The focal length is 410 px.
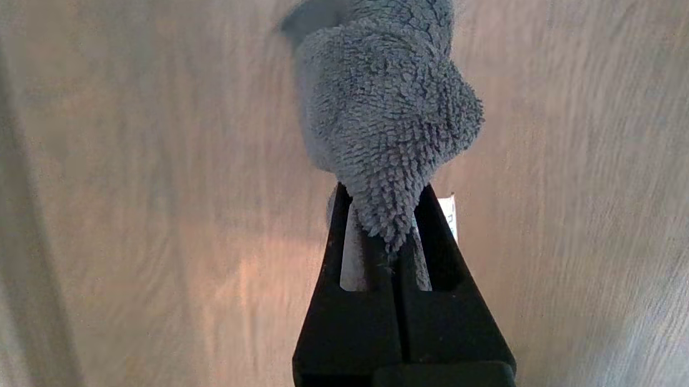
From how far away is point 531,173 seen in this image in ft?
1.22

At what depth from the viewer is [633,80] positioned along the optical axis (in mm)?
332

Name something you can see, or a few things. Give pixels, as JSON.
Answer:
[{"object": "fluffy cloth", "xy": [384, 113]}]

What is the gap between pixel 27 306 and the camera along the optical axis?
1.162ft

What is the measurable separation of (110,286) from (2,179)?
0.13 metres

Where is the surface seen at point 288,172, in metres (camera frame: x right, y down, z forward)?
(-0.049, -0.018, 0.357)

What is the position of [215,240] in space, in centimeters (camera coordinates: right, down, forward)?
(-12.0, 4.3, 38.0)

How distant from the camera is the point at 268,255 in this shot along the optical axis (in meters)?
0.39

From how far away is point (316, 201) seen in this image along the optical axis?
371mm

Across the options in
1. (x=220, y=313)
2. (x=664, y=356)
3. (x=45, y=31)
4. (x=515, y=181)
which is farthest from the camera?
(x=664, y=356)

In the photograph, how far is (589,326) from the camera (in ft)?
1.47

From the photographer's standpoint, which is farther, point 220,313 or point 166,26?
point 220,313

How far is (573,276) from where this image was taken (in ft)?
1.38

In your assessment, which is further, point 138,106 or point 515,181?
point 515,181

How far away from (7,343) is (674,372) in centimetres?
69.2

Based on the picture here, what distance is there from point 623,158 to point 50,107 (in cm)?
49.0

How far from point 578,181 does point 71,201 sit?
1.495 feet

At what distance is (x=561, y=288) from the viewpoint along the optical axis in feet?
1.40
